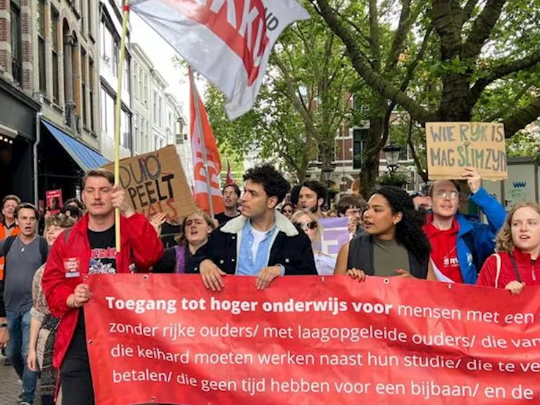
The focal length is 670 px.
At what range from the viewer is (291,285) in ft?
12.6

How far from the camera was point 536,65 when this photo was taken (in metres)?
9.70

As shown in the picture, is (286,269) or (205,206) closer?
(286,269)

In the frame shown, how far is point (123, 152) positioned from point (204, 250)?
4197cm

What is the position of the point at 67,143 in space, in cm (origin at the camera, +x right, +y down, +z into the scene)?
(-635, -185, 2060)

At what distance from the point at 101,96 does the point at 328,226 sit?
93.0ft

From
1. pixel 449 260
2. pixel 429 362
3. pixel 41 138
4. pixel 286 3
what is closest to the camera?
pixel 429 362

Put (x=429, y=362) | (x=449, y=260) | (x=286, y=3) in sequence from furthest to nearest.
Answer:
(x=286, y=3), (x=449, y=260), (x=429, y=362)

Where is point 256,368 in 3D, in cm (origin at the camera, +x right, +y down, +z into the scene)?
(-8, 96, 383)

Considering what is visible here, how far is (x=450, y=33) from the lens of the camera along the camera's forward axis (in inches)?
329

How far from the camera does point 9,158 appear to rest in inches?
756

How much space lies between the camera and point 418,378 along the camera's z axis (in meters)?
3.74

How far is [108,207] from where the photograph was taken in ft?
12.8

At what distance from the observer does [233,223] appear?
14.1ft

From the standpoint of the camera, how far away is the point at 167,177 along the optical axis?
17.8ft

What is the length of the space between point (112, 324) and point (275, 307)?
959mm

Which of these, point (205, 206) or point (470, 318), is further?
point (205, 206)

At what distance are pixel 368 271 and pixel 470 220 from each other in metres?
1.34

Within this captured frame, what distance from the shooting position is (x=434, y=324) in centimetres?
377

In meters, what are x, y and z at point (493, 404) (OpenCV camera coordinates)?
(1.24, 1.12, 3.73)

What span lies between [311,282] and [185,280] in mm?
738

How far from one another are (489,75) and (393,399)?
17.5ft

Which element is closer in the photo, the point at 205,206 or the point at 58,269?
the point at 58,269
